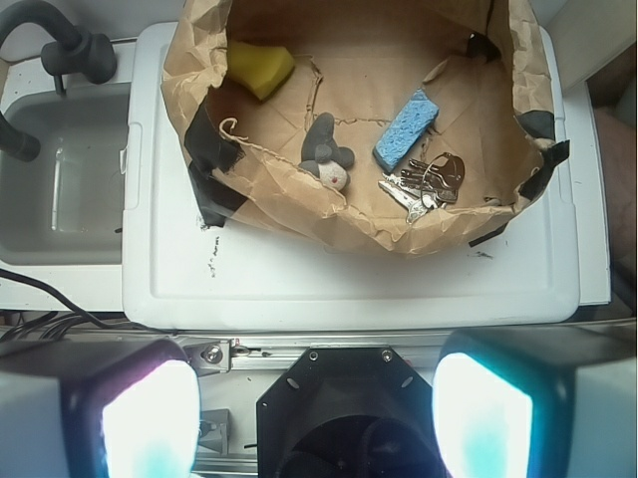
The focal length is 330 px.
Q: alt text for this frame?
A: Wrist-camera view of a taped brown paper container with small objects inside, next to a grey sink.
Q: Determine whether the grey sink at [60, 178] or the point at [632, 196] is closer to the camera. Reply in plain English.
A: Between the grey sink at [60, 178] and the point at [632, 196], the lens is nearest to the grey sink at [60, 178].
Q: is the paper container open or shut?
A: open at the top
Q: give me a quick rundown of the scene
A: A brown paper container with black tape on its corners sits on a white plastic surface, holding a few small items including a blue sponge-like block, a yellow piece, a small grey figure and some shiny metal pieces. A grey sink with a dark faucet is at the left. Two glowing gripper fingers show at the bottom.
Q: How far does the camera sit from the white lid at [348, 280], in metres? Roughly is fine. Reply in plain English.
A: The white lid at [348, 280] has a depth from the camera of 0.29 meters.
